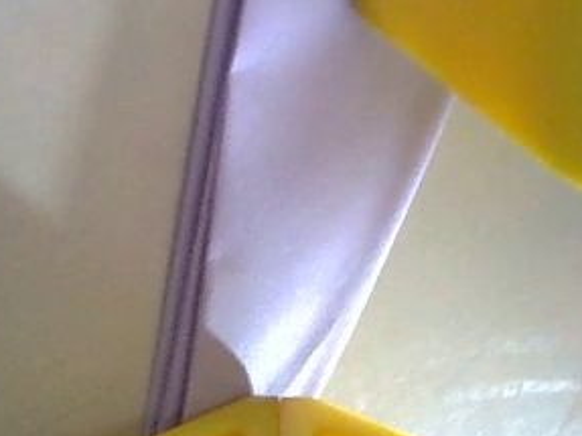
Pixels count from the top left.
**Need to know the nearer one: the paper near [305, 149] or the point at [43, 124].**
I'd say the point at [43, 124].

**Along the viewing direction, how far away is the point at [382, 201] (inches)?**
Looks like 4.1 in.

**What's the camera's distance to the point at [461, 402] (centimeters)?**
It's 12.4 cm away.

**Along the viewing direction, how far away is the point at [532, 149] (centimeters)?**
It's roughly 7.5 cm from the lens.

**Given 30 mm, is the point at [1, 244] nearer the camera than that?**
Nope.

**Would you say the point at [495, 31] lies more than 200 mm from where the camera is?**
Nope.

